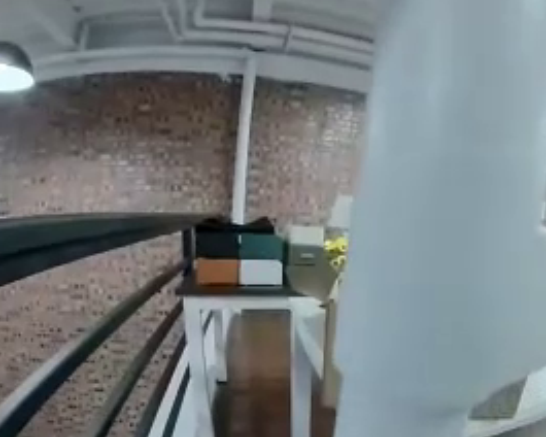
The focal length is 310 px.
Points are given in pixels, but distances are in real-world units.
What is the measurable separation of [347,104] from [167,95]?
1.877 meters

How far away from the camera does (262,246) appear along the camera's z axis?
1.028 meters

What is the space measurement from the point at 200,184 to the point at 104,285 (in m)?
1.416

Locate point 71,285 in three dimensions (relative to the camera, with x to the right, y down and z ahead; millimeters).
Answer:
(-2113, 571, 3035)

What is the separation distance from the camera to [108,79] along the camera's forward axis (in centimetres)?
319.0

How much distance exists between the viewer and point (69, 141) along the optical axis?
10.173ft

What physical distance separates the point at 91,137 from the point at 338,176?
258.3cm

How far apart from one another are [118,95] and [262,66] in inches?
57.63

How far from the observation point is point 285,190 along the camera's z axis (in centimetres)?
338.4

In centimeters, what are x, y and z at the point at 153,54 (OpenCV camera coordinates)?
(-121.2, -167.4, 316.3)

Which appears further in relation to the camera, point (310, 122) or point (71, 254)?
point (310, 122)

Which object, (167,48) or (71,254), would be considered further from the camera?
(167,48)

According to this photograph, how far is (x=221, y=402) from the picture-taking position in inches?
60.32

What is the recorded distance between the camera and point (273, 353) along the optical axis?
7.221ft

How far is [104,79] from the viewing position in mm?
3184

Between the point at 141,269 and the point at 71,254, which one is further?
the point at 141,269

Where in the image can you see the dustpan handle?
(450, 163)

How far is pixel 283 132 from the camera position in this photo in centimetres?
340.3
